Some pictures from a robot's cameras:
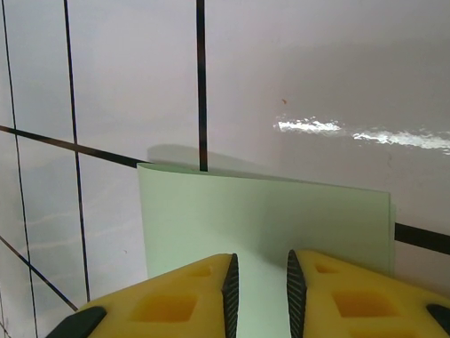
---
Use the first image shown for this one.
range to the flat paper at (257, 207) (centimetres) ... 10
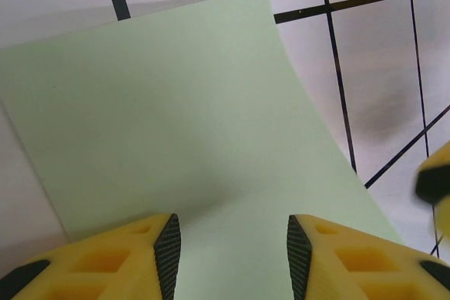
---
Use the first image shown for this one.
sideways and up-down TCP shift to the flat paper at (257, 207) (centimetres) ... 0 to the left, 1 up
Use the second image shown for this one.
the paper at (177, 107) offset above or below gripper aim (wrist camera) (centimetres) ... 3 up
